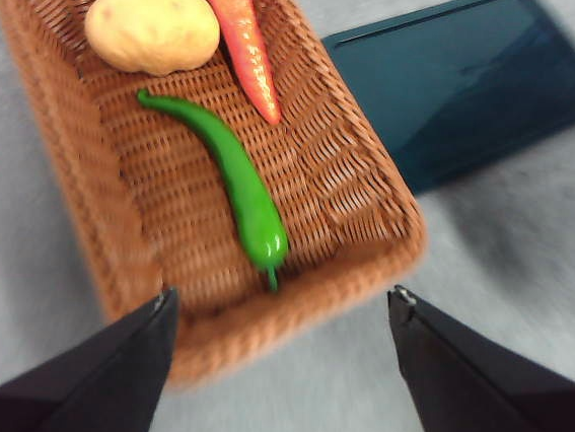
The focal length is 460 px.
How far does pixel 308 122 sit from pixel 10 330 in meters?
0.241

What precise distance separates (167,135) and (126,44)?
0.220 feet

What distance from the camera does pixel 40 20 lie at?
1.030 ft

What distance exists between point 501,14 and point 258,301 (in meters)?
0.383

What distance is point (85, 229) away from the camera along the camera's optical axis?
0.257 m

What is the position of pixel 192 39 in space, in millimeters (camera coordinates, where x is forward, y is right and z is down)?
(324, -67, -125)

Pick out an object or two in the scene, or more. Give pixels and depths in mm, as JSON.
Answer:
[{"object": "black tray", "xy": [459, 82], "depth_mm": 420}, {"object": "yellow-orange rounded fruit", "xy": [150, 25], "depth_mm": 310}, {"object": "pepper", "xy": [242, 183], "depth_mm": 306}, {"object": "wicker basket", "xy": [54, 158], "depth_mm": 269}]

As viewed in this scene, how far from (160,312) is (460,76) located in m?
0.393

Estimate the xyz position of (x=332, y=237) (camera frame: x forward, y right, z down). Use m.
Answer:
(0.337, 0.033, 0.016)

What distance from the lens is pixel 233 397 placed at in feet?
0.980

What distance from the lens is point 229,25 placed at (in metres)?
0.338

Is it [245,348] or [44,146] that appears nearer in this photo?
[245,348]

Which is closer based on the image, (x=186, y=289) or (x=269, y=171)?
(x=186, y=289)

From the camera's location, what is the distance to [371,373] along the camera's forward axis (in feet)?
1.051

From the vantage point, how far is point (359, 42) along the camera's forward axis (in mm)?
416

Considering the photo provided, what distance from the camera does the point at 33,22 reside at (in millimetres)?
307

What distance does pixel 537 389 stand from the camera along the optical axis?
0.253 ft

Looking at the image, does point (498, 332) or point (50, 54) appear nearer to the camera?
point (50, 54)
